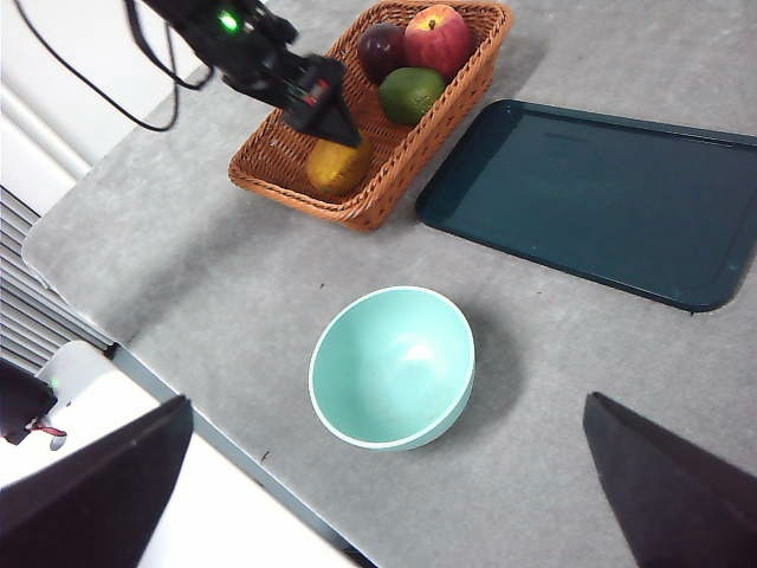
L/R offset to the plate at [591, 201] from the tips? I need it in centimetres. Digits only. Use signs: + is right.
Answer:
+16.7
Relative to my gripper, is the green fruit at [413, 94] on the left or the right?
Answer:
right
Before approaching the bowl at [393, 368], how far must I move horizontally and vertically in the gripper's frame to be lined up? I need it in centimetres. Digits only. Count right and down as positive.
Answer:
+0.4, +14.1
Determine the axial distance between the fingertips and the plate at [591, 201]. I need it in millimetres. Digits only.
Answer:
330
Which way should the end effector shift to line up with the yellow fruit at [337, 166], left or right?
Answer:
left
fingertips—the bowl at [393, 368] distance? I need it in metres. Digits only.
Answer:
0.295
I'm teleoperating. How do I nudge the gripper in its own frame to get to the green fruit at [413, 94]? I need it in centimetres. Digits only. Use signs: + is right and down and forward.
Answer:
+2.4, -5.5, +43.9
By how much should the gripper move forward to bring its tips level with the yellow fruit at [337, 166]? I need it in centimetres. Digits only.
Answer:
41.0
